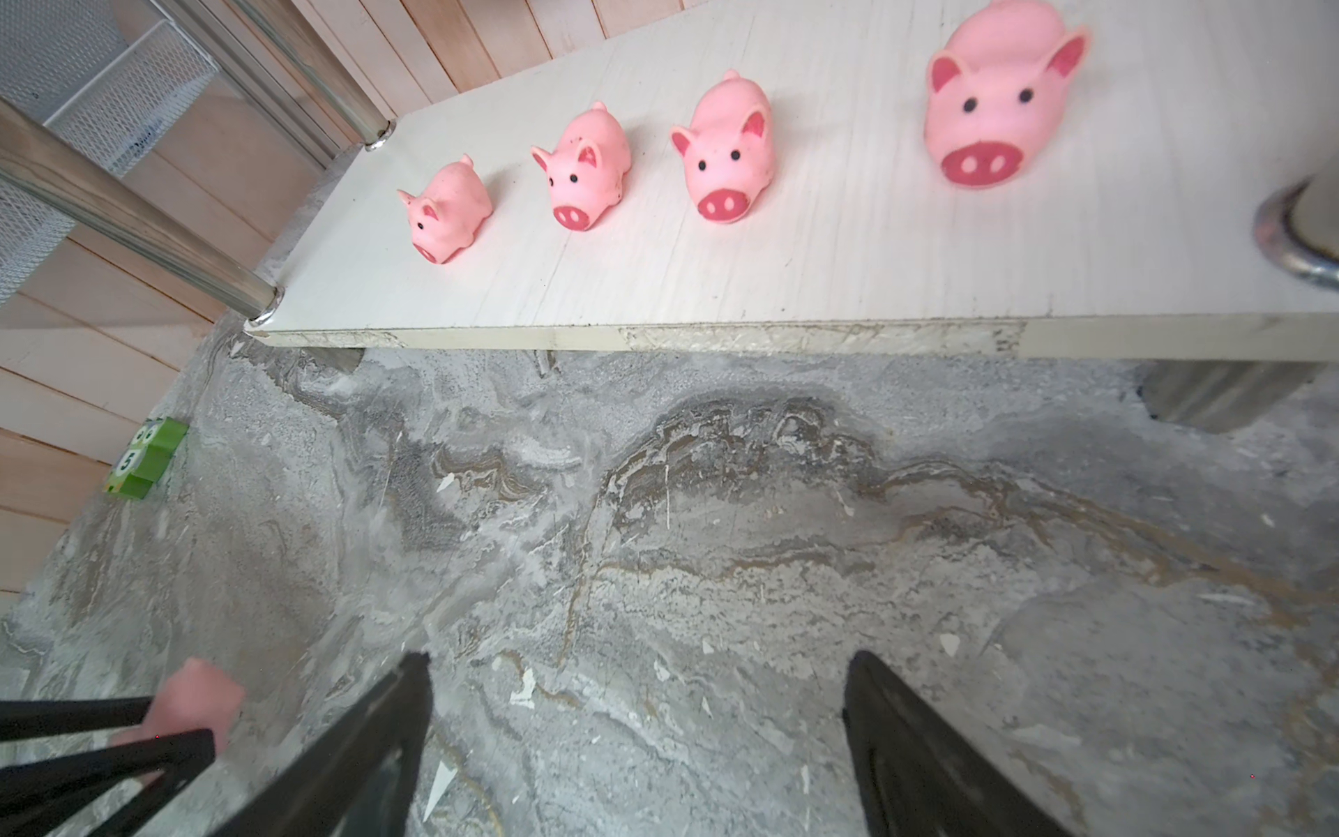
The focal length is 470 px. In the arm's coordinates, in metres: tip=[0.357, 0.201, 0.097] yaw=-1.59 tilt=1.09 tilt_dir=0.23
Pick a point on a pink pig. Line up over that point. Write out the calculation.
Pink pig: at (1001, 71)
Where the gripper would land: (748, 702)
Offset right in the image ≈ 0.103 m
Offset up in the image ≈ 0.126 m
Image right, in the arm's axes = (cos(yaw), sin(yaw)) = (cos(-1.59), sin(-1.59)) = (-0.019, -1.000)
Image up, in the arm's axes = (-sin(yaw), cos(yaw)) = (1.000, -0.019)
Move = offset right × image right + offset up × image up = 0.103 × (-0.019, -1.000) + 0.126 × (1.000, -0.019) = (0.124, -0.105) m
New position = tip + move = (0.357, 0.201) + (0.124, -0.105) = (0.481, 0.096) m
Distance to move = √(0.124² + (-0.105)²) = 0.162 m
Lined up to begin with (within 0.02 m)? 0.162 ≥ 0.02, so no
